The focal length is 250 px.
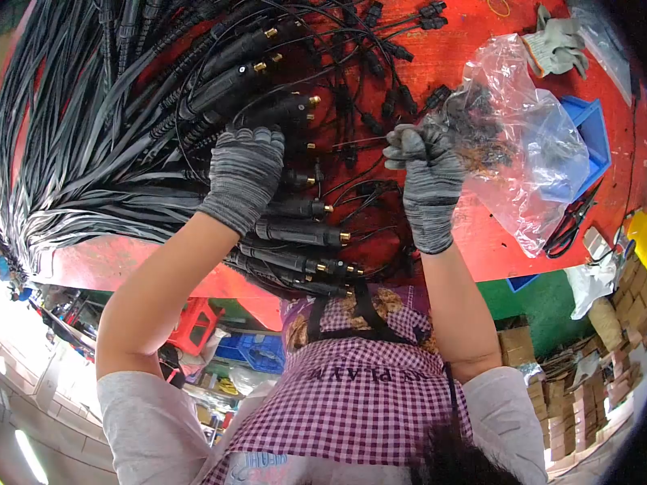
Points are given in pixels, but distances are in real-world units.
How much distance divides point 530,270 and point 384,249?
14.44 inches

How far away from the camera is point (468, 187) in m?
0.348

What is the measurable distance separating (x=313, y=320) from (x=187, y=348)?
1.767m

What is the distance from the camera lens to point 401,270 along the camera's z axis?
45.0 cm

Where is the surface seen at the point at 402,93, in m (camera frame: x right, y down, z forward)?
(0.108, -0.192, 0.270)

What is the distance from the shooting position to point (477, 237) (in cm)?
39.5

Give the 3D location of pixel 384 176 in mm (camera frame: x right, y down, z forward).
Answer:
(92, -99, 355)

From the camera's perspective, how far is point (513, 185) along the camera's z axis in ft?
0.690

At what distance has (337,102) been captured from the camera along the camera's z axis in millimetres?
290

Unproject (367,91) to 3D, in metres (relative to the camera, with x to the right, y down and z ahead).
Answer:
(0.060, -0.194, 0.275)

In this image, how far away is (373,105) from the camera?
28.6 centimetres

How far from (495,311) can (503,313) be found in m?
0.077

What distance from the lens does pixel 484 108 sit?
25.3cm

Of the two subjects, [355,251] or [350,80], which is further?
[355,251]

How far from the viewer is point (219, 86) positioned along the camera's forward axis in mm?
207

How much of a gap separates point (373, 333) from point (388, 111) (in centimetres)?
31.7

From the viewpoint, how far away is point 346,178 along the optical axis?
35.2cm

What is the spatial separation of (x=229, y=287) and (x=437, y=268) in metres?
0.468

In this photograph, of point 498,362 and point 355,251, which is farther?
point 355,251

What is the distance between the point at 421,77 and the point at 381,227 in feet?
0.852
